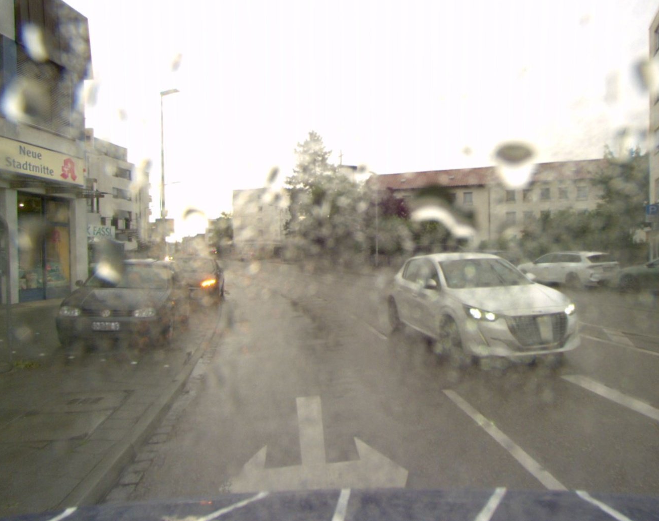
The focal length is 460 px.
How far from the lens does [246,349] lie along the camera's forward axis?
8.32 m

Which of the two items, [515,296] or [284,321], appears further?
[284,321]

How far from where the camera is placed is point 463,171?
2305 inches

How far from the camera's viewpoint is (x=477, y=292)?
6695mm

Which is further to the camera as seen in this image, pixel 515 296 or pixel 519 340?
pixel 515 296

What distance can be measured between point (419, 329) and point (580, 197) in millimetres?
51342

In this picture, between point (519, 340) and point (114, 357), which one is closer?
point (519, 340)

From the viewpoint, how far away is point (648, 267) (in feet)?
48.2

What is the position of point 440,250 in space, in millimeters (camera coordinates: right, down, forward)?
(8766, -773, 35357)

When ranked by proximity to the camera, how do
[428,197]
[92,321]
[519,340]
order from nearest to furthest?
1. [519,340]
2. [92,321]
3. [428,197]

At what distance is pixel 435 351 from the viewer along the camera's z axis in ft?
23.3

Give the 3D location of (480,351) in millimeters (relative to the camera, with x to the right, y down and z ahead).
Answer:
(1982, 1183, 5863)

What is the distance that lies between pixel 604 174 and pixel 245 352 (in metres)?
36.0

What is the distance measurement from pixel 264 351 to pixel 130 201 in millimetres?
62799

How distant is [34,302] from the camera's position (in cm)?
1324

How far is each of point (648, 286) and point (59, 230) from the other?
19033 mm

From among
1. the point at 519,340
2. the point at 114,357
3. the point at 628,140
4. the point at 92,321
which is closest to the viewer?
the point at 519,340

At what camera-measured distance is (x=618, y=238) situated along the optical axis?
3168 cm

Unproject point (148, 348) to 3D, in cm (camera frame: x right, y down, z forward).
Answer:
(-279, 138, 727)

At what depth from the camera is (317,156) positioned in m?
57.7

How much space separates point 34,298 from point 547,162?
56.4 meters

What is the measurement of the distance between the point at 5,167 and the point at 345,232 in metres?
38.7

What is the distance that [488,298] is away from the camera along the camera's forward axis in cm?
645
